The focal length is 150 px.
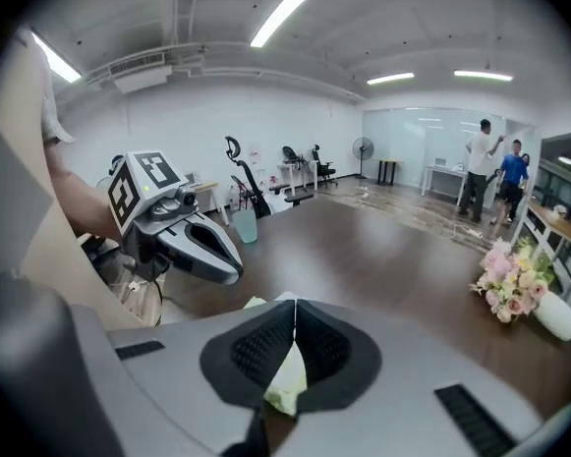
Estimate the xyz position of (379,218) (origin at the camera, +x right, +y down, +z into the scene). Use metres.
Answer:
(0.384, -0.040, 0.537)

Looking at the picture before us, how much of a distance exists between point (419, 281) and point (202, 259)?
423 mm

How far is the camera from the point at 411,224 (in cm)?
181.0

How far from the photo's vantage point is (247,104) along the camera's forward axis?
2.637m

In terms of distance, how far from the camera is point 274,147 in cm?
331.9

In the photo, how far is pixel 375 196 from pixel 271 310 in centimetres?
366.3

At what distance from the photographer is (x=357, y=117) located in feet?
13.236

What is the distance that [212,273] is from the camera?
15.7 centimetres

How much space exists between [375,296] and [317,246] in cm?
22.1

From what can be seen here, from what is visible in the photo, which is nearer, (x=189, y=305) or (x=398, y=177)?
(x=189, y=305)

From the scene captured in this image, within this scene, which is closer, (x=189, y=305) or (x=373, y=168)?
(x=189, y=305)

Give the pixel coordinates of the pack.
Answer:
(288, 382)

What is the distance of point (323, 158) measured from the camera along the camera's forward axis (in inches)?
161.24

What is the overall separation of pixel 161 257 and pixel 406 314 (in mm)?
411

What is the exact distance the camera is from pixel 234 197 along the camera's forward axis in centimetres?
314.5

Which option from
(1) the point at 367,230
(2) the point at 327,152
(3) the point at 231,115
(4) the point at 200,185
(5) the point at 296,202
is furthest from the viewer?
(2) the point at 327,152

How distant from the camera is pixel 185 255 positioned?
141 millimetres

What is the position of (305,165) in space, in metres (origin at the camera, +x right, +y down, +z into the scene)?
(0.514, -1.686, 3.754)
